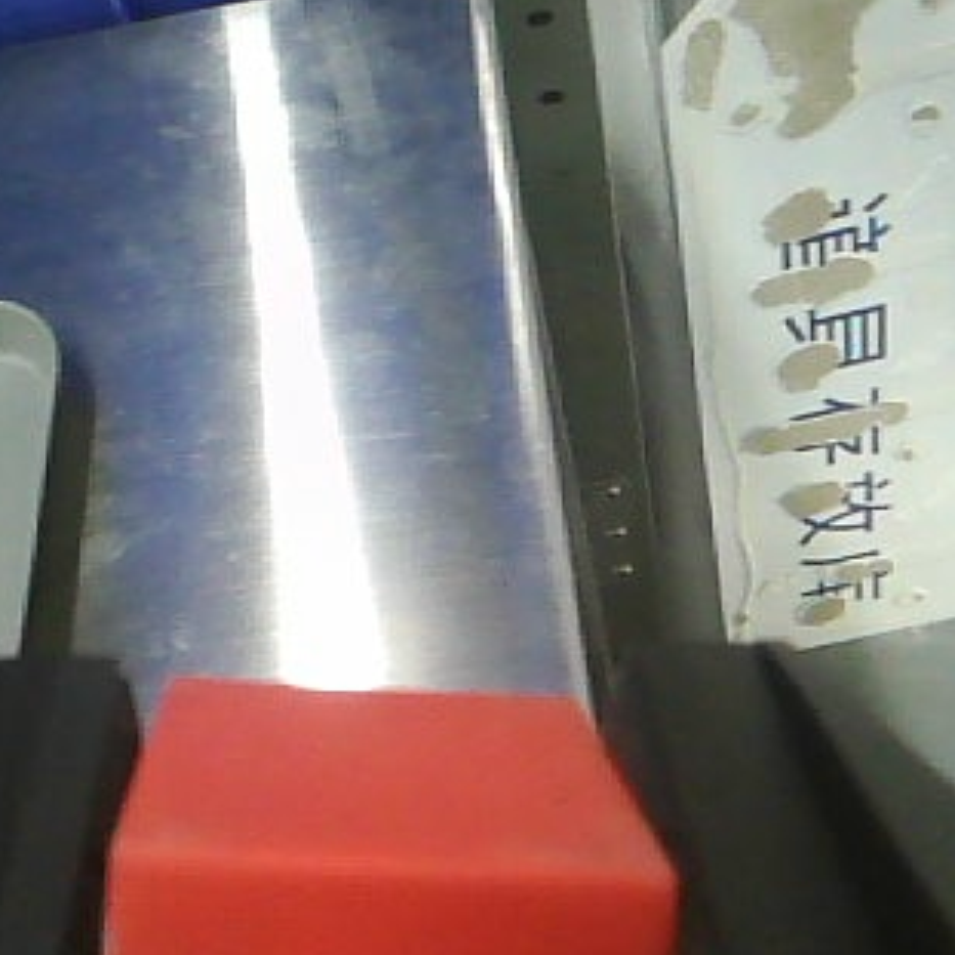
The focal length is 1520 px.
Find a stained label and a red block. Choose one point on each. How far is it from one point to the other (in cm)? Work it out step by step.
Stained label: at (925, 268), depth ≈ 94.7 cm
Red block: at (385, 925), depth ≈ 8.8 cm
Gap in the image plane ≈ 34.5 cm
Depth gap = 94.7 - 8.8 = 85.9 cm
Total distance = √(gap in the image plane² + depth gap²) = √(34.5² + 85.9²) = 92.6 cm
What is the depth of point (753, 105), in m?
0.85
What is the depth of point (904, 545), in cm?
114.0
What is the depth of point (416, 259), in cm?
45.6
